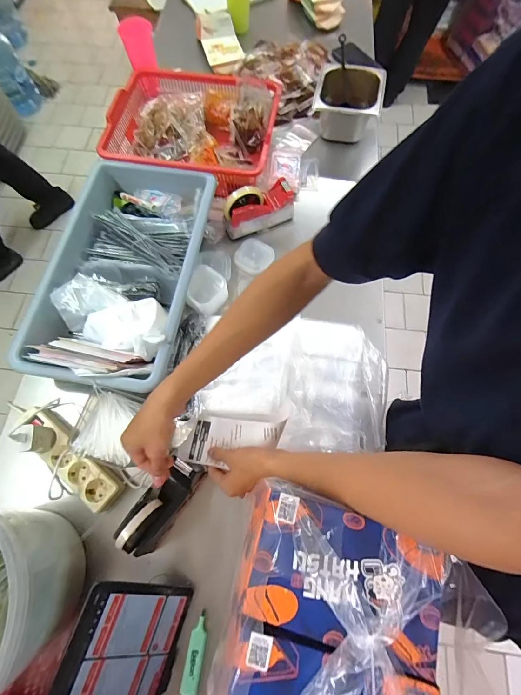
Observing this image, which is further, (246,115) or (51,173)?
(51,173)

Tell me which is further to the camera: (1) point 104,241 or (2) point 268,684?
(1) point 104,241

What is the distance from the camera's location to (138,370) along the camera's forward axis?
572 millimetres

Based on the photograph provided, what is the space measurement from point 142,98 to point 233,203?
1.576ft

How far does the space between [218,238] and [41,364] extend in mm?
445

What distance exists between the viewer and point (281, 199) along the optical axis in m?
0.73

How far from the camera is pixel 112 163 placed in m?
0.76

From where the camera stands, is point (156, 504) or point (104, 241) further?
point (104, 241)

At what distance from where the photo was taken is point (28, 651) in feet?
1.34

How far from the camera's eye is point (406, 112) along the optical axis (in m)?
2.12

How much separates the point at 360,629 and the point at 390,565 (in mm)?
59

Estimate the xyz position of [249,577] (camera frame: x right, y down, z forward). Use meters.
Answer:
(-0.010, 0.217, 0.307)

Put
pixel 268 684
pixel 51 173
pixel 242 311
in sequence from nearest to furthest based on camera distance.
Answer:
pixel 268 684, pixel 242 311, pixel 51 173

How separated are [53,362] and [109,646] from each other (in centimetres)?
43.4

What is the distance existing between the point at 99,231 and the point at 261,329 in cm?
54.6

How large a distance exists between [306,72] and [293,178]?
13.66 inches

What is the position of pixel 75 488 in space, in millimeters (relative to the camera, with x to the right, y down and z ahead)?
(-319, 243, 556)

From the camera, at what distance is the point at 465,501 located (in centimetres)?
24.5

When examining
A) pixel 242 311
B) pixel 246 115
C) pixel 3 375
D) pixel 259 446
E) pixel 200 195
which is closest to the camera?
pixel 242 311

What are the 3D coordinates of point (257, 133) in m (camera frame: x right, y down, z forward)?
(-0.007, -0.556, 0.844)

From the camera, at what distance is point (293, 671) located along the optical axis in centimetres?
28.4

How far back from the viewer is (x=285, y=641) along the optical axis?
11.48 inches

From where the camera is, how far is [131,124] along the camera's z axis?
86.2 centimetres
